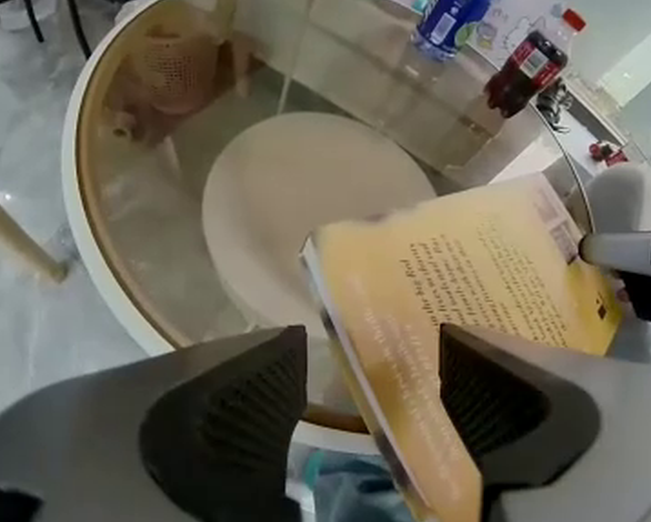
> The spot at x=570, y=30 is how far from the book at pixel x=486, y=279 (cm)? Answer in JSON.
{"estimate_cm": 30.0}
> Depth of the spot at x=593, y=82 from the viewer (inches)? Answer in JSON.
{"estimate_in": 17.8}
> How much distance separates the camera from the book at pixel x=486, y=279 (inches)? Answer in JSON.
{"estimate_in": 6.6}
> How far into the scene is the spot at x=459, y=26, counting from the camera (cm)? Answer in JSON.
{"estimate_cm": 22.8}
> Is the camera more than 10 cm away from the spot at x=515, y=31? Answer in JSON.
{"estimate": true}
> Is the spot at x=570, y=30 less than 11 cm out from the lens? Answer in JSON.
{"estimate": false}
